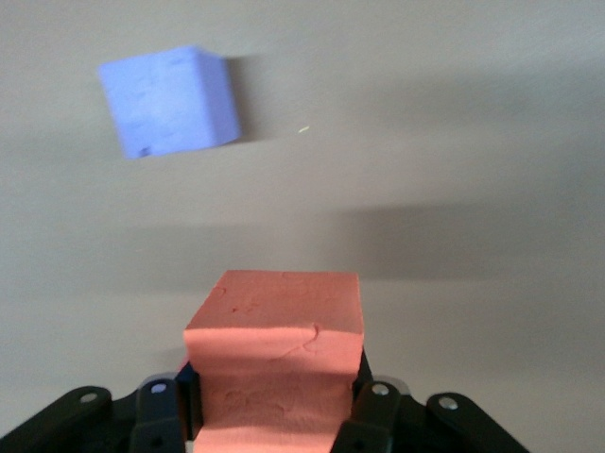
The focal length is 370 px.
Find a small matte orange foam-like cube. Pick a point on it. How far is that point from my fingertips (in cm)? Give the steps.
Where the fingertips would meet: at (282, 368), depth: about 16.4 cm
Small matte orange foam-like cube: at (274, 339), depth: about 12.4 cm
Forward = object depth - fingertip depth = 12.4 - 16.4 = -4.0 cm
Right of the fingertips: about 0.0 cm
Down from the fingertips: about -2.5 cm
Distance = sqrt(forward^2 + right^2 + down^2) = sqrt((-4.0)^2 + 0.0^2 + (-2.5)^2) = 4.7 cm
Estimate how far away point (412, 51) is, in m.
0.249
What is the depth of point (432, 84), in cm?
25.5
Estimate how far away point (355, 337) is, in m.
0.123
